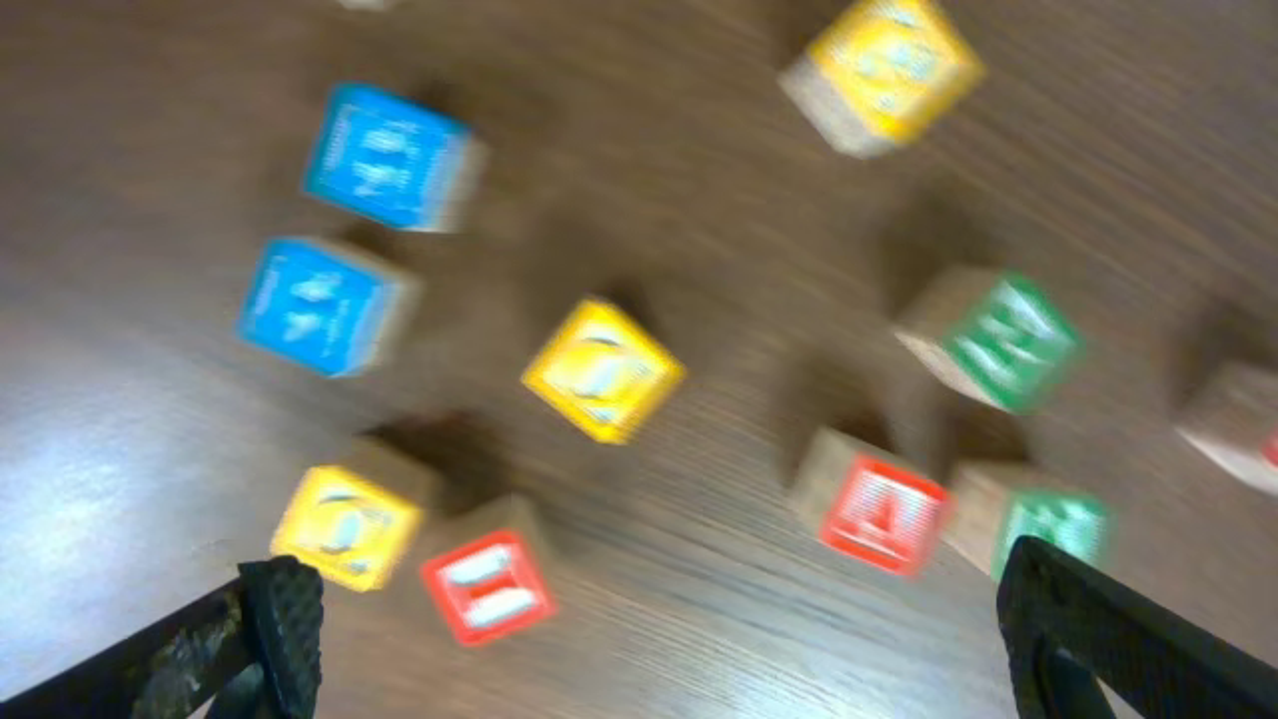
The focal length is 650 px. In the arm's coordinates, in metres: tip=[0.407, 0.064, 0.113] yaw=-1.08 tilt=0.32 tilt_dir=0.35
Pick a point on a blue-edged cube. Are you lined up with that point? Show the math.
Blue-edged cube: pixel (330, 302)
Spot straight below the gripper: (621, 433)
Offset right in the picture ≈ -0.079 m
Offset up in the picture ≈ 0.037 m
Picture right, in the arm's axes = (cos(yaw), sin(yaw)) = (cos(-1.08), sin(-1.08)) = (0.471, -0.882)
Picture up, in the arm's axes = (-sin(yaw), cos(yaw)) = (0.882, 0.471)
Move = offset right × picture right + offset up × picture up = -0.079 × (0.471, -0.882) + 0.037 × (0.882, 0.471) = (-0.005, 0.087) m
Target = tip + move = (0.407, 0.064) + (-0.005, 0.087) = (0.402, 0.151) m
Distance to move = √((-0.005)² + 0.087²) = 0.087 m
Lined up (within 0.02 m)? 0.087 ≥ 0.02, so no
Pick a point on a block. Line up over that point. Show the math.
Block: pixel (602, 372)
Spot straight below the gripper: (621, 433)
Offset right in the picture ≈ -0.005 m
Offset up in the picture ≈ 0.018 m
Picture right, in the arm's axes = (cos(yaw), sin(yaw)) = (cos(-1.08), sin(-1.08)) = (0.471, -0.882)
Picture up, in the arm's axes = (-sin(yaw), cos(yaw)) = (0.882, 0.471)
Move = offset right × picture right + offset up × picture up = -0.005 × (0.471, -0.882) + 0.018 × (0.882, 0.471) = (0.014, 0.013) m
Target = tip + move = (0.407, 0.064) + (0.014, 0.013) = (0.421, 0.077) m
Distance to move = √(0.014² + 0.013²) = 0.019 m
Lined up before moving (within 0.02 m)? 0.019 < 0.02, so yes
